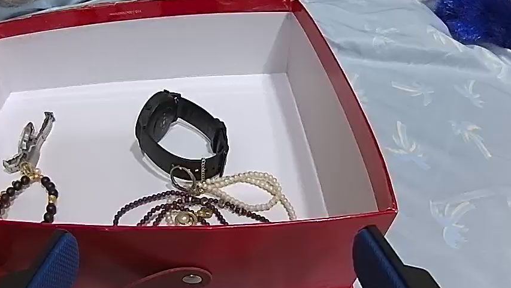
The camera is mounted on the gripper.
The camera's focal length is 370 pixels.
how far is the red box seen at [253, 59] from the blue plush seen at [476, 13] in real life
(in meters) About 0.326 m.
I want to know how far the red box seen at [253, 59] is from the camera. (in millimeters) About 372 mm.
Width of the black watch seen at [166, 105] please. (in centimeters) About 7.6 cm.
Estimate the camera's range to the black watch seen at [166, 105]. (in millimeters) About 298 mm.
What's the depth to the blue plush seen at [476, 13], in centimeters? About 39.3 cm.
